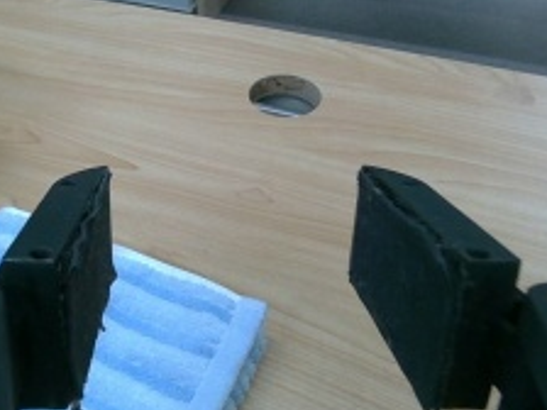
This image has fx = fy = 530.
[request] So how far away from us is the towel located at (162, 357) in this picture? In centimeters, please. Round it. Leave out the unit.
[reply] 22
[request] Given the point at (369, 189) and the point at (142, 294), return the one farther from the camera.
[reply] point at (142, 294)
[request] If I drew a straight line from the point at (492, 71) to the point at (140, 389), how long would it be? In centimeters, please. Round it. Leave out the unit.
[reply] 33
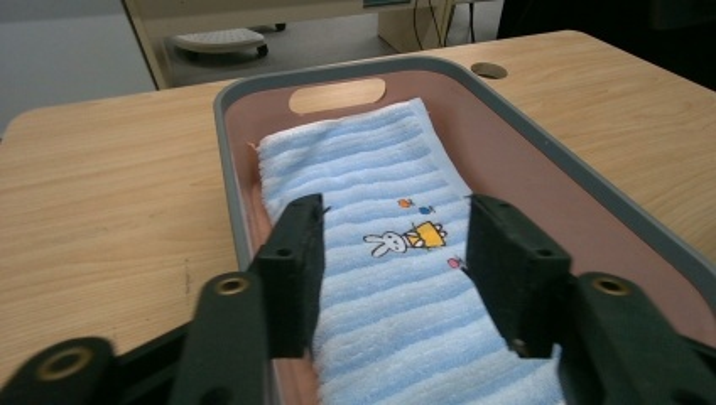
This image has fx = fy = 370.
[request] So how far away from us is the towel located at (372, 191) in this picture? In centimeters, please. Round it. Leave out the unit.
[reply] 27
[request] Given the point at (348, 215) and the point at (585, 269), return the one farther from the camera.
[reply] point at (348, 215)
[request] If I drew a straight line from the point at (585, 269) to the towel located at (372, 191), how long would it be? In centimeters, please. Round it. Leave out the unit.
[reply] 14
